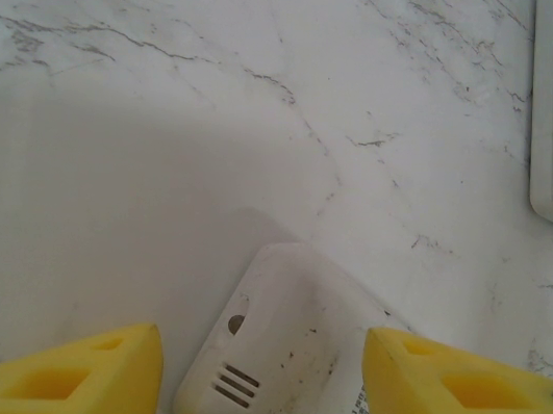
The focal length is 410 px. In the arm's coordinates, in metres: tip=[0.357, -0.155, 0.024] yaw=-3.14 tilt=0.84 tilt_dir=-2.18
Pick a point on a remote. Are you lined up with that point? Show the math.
Remote: at (272, 315)
Going straight down, the gripper lands at: (264, 346)
Gap right in the image ≈ 0.001 m
Gap up in the image ≈ 0.007 m
Image right, in the arm's axes = (cos(yaw), sin(yaw)) = (cos(-3.14), sin(-3.14)) = (-1.000, -0.002)
Image up, in the arm's axes = (-sin(yaw), cos(yaw)) = (0.002, -1.000)
Move = gap right * image right + gap up * image up = 0.001 * (-1.000, -0.002) + 0.007 * (0.002, -1.000) = (-0.001, -0.007) m
Target = tip + move = (0.357, -0.155) + (-0.001, -0.007) = (0.356, -0.162) m
Length of the move = sqrt((-0.001)^2 + (-0.007)^2) = 0.007 m
Lined up (within 0.02 m)? 0.007 < 0.02, so yes
